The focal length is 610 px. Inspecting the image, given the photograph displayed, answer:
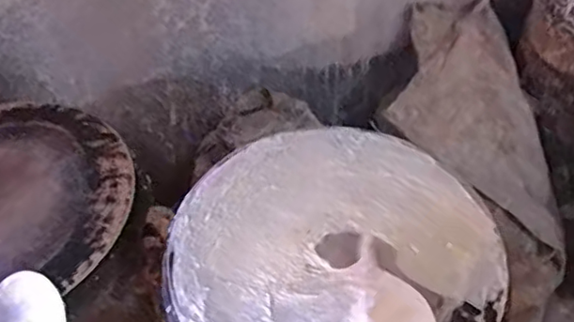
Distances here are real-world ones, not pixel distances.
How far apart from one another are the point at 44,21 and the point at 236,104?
530 millimetres

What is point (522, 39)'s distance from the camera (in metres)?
1.57

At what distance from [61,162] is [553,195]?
127.5 cm

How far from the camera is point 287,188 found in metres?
0.79

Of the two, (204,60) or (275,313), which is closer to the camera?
(275,313)

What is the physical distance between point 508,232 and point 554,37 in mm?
490

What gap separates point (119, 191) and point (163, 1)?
0.74m

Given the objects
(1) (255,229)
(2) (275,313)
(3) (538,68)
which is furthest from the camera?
(3) (538,68)

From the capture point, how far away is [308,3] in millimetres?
1562

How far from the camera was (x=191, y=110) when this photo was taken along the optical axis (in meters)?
1.66

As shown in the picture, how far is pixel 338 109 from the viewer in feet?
5.78

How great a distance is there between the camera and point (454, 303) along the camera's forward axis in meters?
0.68

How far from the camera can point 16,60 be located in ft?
4.54

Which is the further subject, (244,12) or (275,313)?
(244,12)

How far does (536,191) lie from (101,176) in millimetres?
1154

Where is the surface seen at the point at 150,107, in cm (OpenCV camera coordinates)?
(-35.9, -13.9, 160.2)

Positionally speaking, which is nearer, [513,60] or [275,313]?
[275,313]

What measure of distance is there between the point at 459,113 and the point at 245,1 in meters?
0.59

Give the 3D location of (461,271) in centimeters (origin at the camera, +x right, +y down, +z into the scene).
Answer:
(20.0, 12.8, 70.8)

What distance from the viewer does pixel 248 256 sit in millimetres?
723

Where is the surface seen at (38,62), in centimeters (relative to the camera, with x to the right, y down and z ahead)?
(-58.1, -22.9, 141.4)

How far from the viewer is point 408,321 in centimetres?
64.4

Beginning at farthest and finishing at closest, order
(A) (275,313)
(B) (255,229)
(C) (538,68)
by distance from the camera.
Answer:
(C) (538,68) > (B) (255,229) > (A) (275,313)
